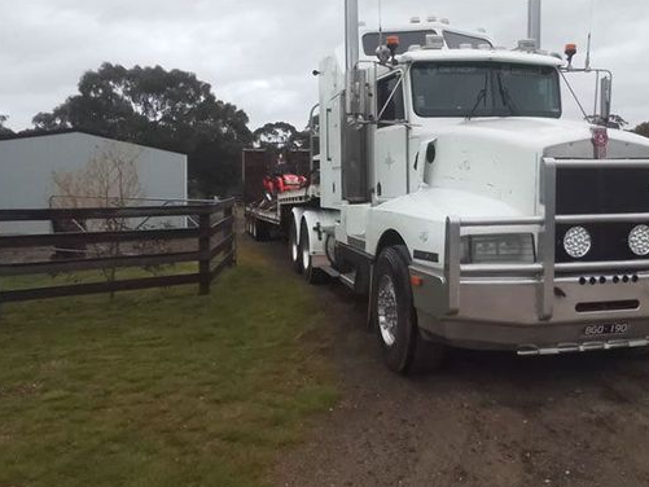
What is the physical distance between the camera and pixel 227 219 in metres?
12.0

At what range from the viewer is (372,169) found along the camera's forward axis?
22.9 feet

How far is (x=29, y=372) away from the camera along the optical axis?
568 centimetres

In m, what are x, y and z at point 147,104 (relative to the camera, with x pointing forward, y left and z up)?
(56.72, 15.15, 11.92)

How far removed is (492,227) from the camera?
14.4 feet

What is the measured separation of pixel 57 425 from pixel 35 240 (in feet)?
12.1

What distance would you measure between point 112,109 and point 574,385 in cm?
5493

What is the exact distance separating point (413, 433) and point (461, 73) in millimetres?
3486

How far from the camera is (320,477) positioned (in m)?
3.83

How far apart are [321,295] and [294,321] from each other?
5.32 feet

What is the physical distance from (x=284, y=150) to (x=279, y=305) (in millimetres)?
8952

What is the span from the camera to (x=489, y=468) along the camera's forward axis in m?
3.89

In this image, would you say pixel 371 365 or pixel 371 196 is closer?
pixel 371 365

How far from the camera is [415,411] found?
4739 millimetres

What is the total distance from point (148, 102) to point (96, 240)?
169ft

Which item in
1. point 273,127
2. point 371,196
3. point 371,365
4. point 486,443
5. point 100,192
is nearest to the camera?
point 486,443

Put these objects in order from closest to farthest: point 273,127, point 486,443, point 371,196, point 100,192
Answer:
point 486,443, point 371,196, point 100,192, point 273,127

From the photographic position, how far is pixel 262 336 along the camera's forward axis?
6.94m

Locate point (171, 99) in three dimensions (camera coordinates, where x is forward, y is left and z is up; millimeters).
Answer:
(56679, 13066, 12377)

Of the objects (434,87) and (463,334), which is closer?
(463,334)

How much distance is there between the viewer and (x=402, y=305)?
5.20m

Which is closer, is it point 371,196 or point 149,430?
point 149,430

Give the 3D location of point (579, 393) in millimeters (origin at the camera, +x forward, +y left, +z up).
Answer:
(4965, -1942, -1138)
